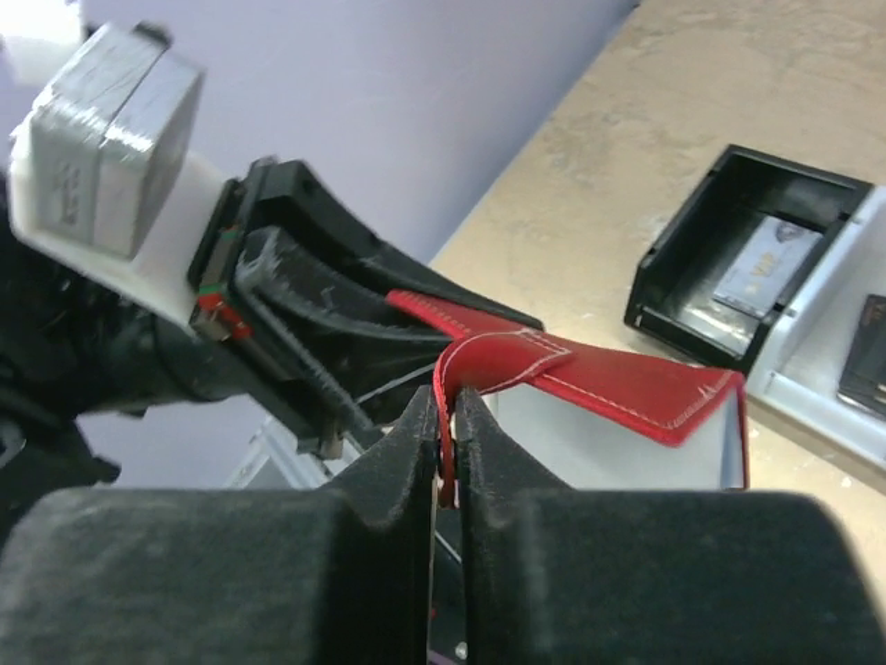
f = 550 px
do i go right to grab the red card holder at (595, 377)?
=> yes
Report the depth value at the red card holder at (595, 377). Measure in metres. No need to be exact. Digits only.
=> 0.15
